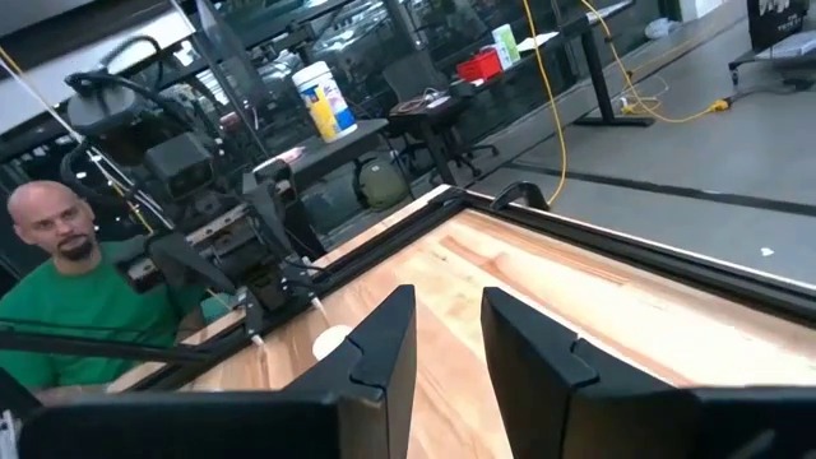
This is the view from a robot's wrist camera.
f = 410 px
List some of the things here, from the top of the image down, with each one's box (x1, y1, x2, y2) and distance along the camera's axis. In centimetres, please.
black desk: [476, 0, 654, 126]; 262.9 cm
green and white box: [492, 24, 520, 69]; 240.9 cm
red plastic bin: [456, 50, 501, 82]; 235.8 cm
black office chair: [384, 50, 499, 177]; 350.5 cm
black desk: [389, 97, 468, 185]; 252.6 cm
dark green backpack: [353, 158, 409, 210]; 360.1 cm

